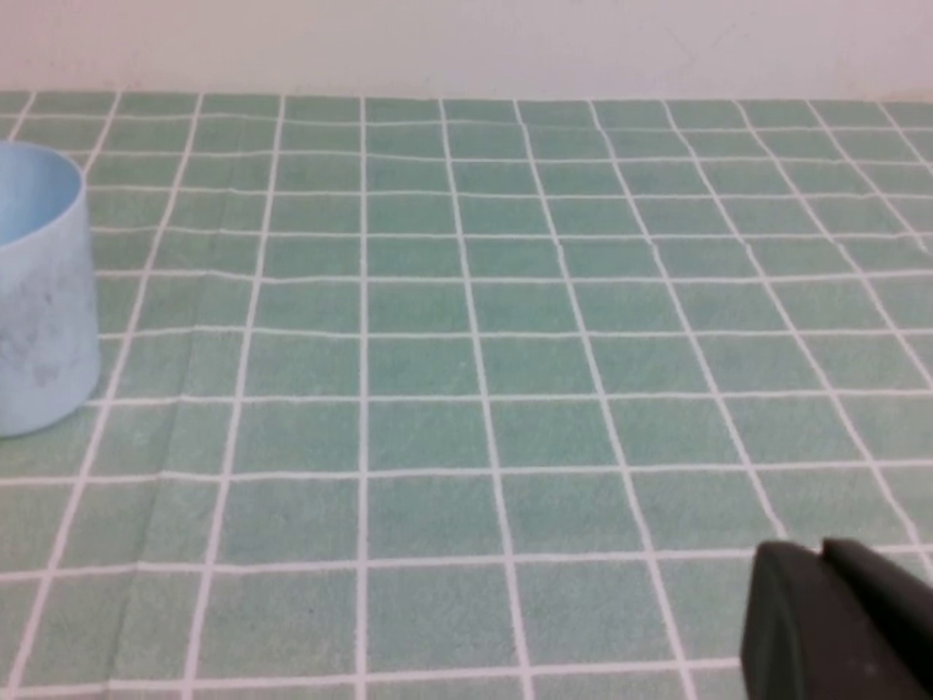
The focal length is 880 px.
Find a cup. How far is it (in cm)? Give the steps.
Location: (43, 292)
Opposite edges: (50, 149), (50, 425)
Size in pixels = 425 - 149 = 276 px
Real size ~ 10.4 cm
Distance from the camera = focal length * real size / size in pixels = 880 * 10.4 / 276 = 33.2 cm
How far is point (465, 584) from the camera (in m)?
0.29
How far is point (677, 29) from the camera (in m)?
0.59
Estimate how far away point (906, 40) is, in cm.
61.9
